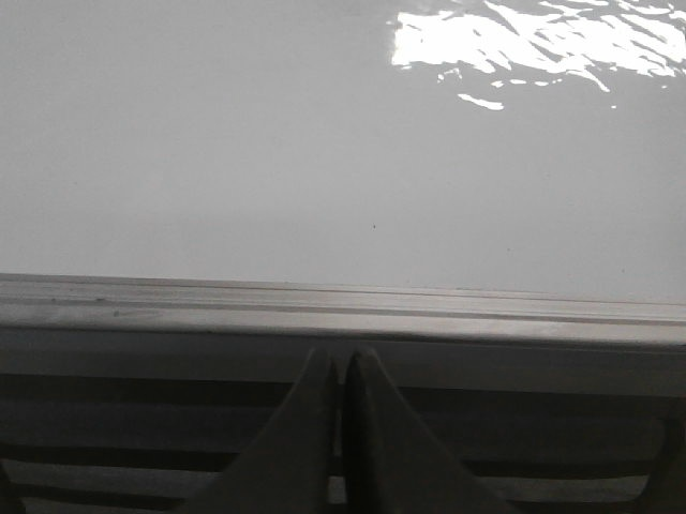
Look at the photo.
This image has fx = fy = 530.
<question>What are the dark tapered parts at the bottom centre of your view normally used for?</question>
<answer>They are used for gripping and holding objects.</answer>
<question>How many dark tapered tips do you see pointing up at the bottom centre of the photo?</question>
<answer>There are two.</answer>
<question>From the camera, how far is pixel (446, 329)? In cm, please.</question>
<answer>In camera coordinates, pixel (446, 329) has a depth of 19.0 centimeters.</answer>
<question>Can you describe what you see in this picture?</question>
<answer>I see a glossy, pale grey-white surface with a bright reflection at the upper right and a metallic strip along its lower edge, with my dark gripper in front of a dark area below.</answer>
